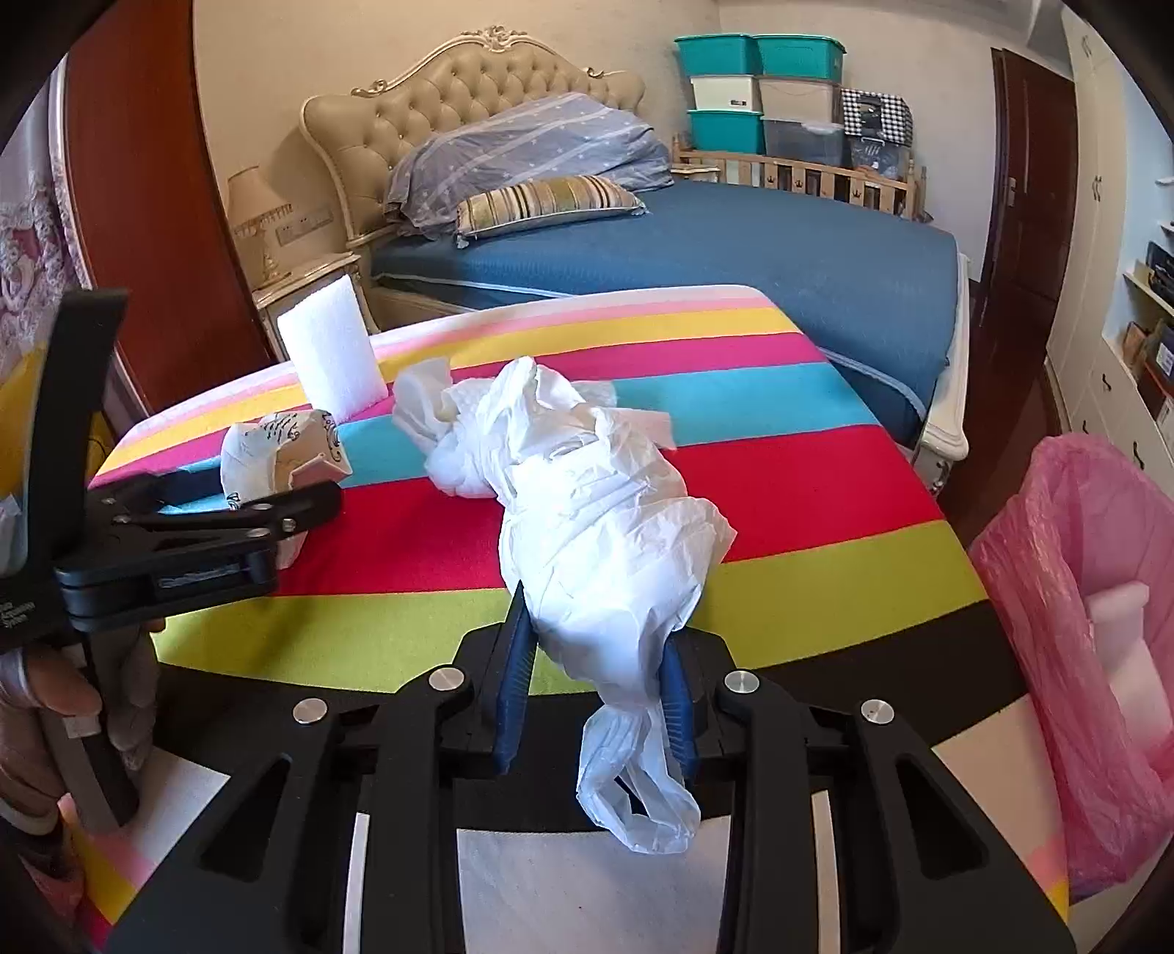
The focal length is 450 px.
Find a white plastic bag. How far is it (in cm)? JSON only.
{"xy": [609, 548], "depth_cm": 9.6}
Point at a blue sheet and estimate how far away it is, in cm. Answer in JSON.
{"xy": [870, 282], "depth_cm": 70.7}
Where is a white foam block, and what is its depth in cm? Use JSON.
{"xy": [323, 332], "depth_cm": 22.6}
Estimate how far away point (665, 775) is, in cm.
10.0
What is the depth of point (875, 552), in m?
0.15
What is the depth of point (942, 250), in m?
1.01
